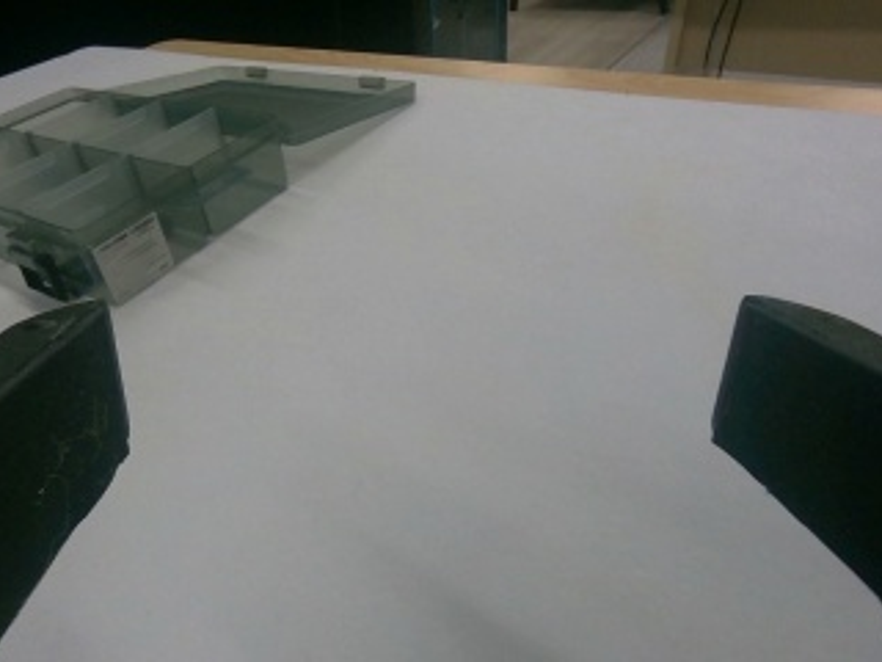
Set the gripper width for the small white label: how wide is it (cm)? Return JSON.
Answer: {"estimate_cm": 3.2}
